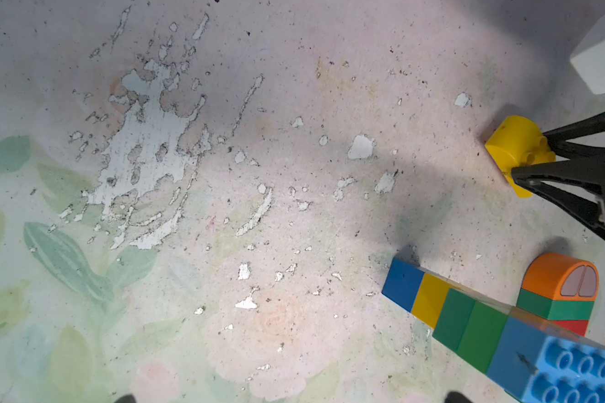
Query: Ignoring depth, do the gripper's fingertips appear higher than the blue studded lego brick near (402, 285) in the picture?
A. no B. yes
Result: A.
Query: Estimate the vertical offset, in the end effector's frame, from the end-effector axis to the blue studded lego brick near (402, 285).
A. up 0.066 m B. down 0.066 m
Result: B.
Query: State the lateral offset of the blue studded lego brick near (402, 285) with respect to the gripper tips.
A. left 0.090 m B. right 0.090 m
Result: B.
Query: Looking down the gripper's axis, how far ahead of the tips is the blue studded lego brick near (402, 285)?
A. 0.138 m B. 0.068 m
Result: A.
